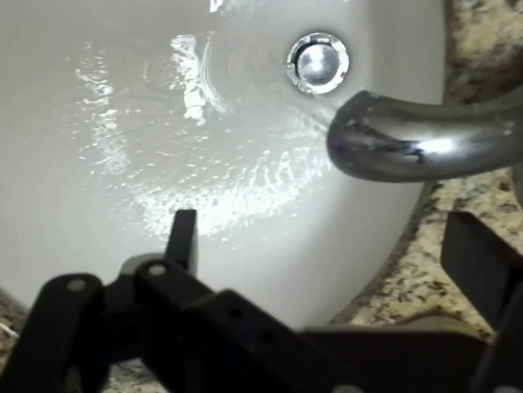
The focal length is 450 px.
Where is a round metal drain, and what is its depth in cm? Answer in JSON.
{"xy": [316, 62], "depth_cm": 39.9}
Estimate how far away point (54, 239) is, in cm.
37.2
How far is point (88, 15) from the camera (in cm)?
35.5
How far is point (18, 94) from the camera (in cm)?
35.3
